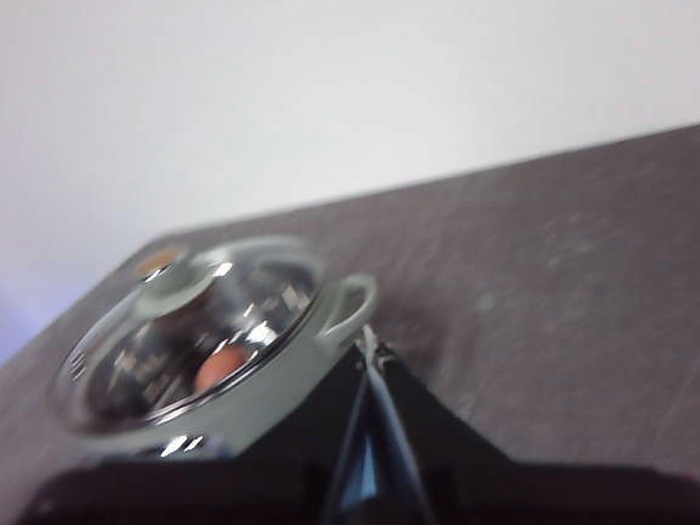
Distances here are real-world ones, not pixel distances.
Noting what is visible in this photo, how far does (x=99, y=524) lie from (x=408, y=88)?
0.79m

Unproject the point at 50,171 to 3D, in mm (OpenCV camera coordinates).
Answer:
(-594, -182, 1119)

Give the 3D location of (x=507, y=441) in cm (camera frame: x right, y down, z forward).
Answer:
(11.5, 13.1, 40.3)

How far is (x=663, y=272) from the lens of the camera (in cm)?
48.1

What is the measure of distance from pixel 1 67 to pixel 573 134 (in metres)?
0.98

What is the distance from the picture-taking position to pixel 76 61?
0.95 meters

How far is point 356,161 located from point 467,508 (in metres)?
0.85

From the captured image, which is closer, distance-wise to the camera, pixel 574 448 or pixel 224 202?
pixel 574 448

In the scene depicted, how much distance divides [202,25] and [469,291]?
584mm

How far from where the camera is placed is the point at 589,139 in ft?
2.41

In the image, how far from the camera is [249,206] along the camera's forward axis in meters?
1.02

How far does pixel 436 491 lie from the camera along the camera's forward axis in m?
0.07

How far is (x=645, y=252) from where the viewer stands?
1.680 feet

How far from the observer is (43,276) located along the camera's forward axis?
1287mm

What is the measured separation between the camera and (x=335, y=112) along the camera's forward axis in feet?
2.78

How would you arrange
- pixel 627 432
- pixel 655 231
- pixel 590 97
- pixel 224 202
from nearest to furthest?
pixel 627 432 < pixel 655 231 < pixel 590 97 < pixel 224 202

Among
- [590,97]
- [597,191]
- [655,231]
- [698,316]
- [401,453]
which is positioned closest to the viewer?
[401,453]

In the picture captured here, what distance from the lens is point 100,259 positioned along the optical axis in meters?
1.25

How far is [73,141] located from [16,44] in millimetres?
183

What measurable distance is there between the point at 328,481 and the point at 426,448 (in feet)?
0.06

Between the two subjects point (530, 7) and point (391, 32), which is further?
point (391, 32)

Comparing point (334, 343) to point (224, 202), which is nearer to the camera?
point (334, 343)

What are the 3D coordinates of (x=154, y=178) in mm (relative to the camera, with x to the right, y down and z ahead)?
(-368, -158, 1051)
